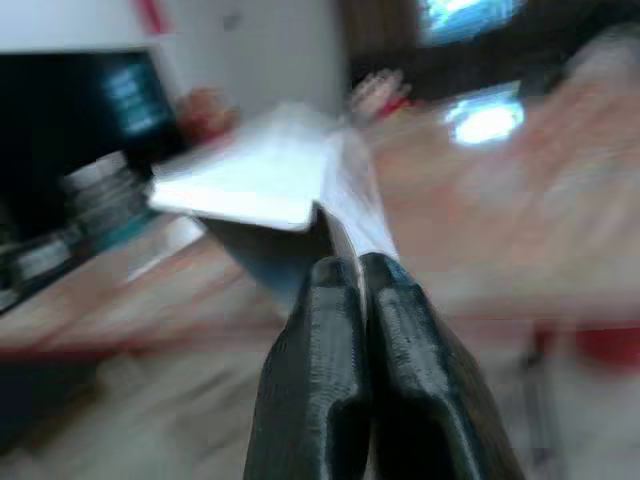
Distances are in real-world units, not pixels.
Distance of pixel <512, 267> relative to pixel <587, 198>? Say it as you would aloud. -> twelve centimetres
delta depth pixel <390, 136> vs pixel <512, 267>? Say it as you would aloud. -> forty-nine centimetres
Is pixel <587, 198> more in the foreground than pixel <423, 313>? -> no
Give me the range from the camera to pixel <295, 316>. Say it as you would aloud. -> seven centimetres
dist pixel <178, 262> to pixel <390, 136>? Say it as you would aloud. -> forty-seven centimetres
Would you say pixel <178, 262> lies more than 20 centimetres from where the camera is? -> yes
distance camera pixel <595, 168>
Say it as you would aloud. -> thirty-nine centimetres
